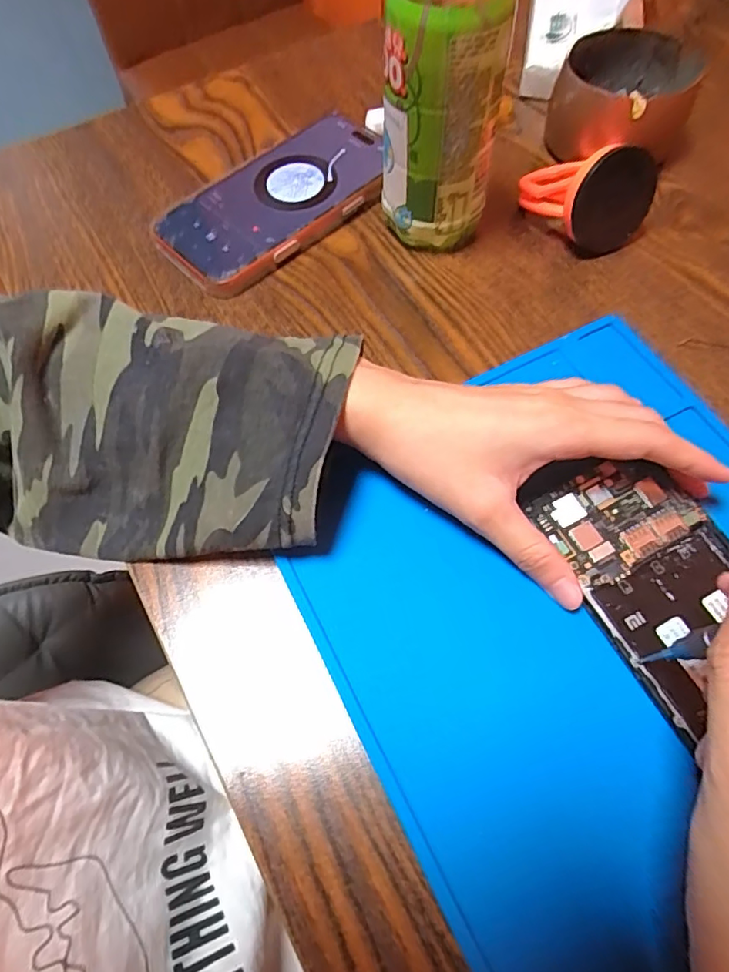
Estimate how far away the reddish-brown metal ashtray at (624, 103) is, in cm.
36.5
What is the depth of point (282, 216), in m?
0.35
